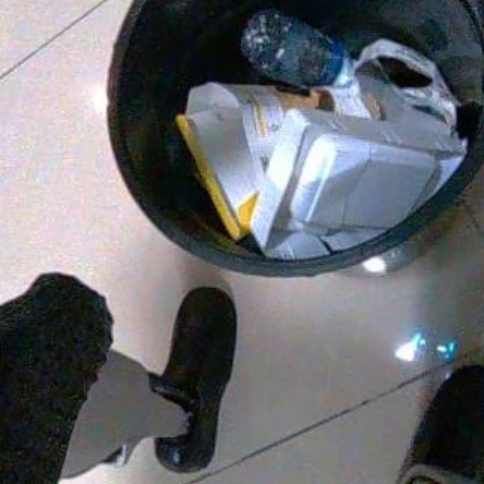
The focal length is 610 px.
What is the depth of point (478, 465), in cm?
49.8
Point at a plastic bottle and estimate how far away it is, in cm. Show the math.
Location: (285, 50)
Endpoints: (282, 82), (309, 27)
Span in the image = sqrt((309 - 282)^2 + (82 - 27)^2) = 61 px
Actual span: about 4.5 cm
Depth = focal length * actual span / span in the image = 610 * 4.5 / 61 = 45.0 cm
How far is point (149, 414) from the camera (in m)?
0.48
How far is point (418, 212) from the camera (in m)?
0.31
